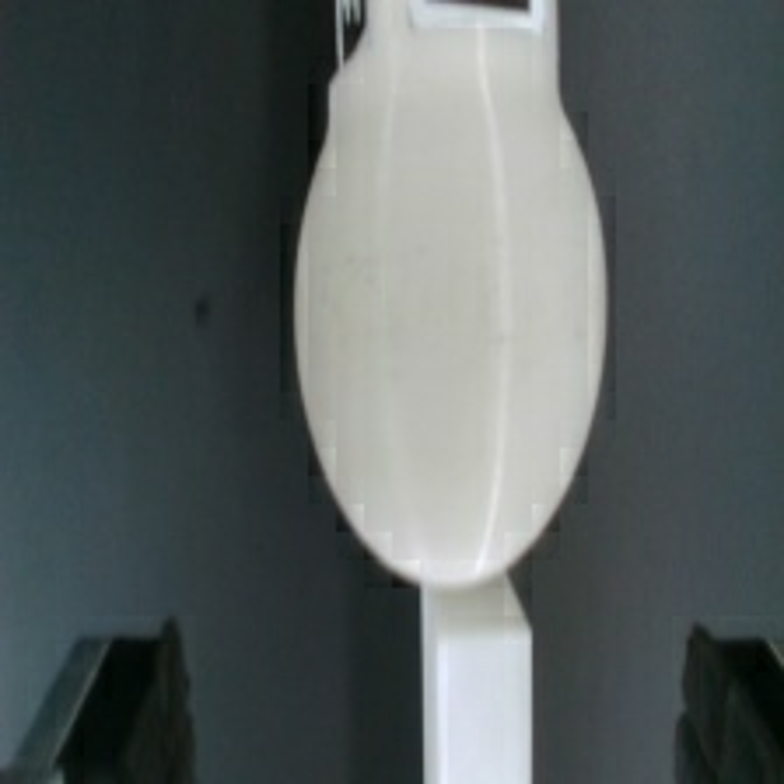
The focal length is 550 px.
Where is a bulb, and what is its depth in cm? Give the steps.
Position in the image: (442, 299)
Edges: (295, 294), (603, 294)
Size in pixels = 603 - 295 = 308 px
True size ≈ 5.3 cm
Depth = focal length × true size / size in pixels = 550 × 5.3 / 308 = 9.5 cm
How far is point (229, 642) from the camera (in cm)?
14.5
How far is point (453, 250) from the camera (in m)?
0.09
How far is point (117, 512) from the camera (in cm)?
14.0
